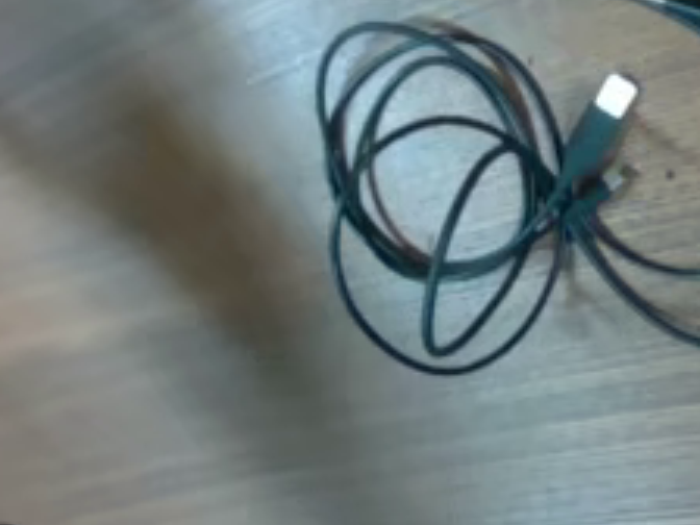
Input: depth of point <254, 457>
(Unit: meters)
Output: 0.523 meters.
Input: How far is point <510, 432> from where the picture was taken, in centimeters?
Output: 44.7 centimeters.
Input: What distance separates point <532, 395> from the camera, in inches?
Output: Around 17.3 inches.
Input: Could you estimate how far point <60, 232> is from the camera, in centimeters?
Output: About 56.6 centimeters.
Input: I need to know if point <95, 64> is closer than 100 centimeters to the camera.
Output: yes
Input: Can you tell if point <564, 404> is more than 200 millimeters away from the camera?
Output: yes
